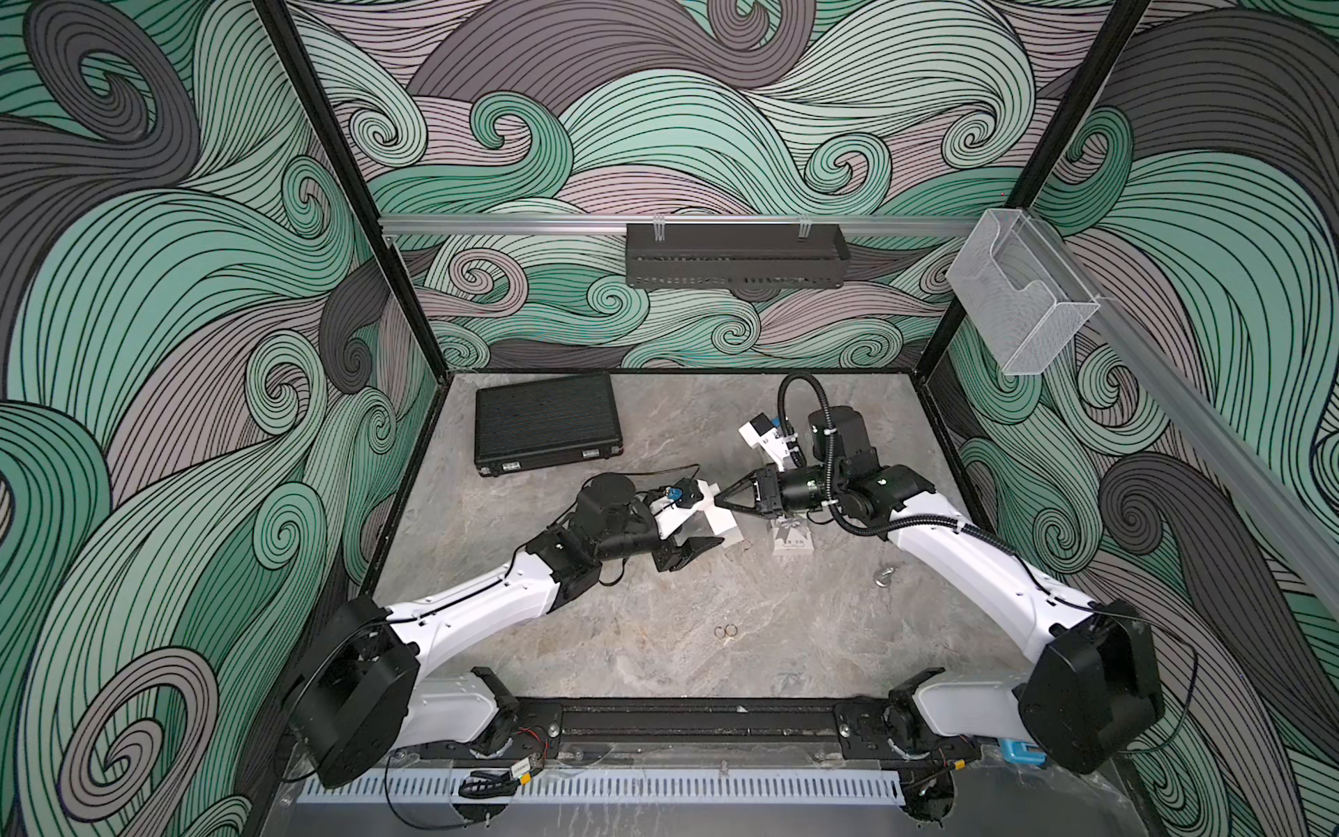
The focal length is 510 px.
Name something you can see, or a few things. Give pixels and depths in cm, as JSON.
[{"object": "black base rail", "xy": [670, 727], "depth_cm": 76.3}, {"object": "black corner frame post", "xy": [398, 272], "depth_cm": 104.3}, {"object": "white slotted cable duct", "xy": [372, 786], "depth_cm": 70.8}, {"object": "black ribbed briefcase", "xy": [533, 424], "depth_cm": 104.8}]
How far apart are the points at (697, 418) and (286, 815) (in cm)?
92.3
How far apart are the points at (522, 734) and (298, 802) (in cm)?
30.9
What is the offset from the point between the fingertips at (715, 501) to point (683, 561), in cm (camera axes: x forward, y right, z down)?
-4.2, -4.9, 7.6
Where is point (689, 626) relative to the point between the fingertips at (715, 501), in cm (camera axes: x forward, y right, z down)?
11.5, -3.1, 23.0
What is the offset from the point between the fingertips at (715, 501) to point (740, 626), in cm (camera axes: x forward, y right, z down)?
11.5, 5.5, 23.0
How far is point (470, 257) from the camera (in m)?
1.05
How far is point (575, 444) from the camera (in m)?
1.02
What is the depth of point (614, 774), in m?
0.72
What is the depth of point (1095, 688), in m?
0.40
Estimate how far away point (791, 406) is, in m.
1.17
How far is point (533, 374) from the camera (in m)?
1.24
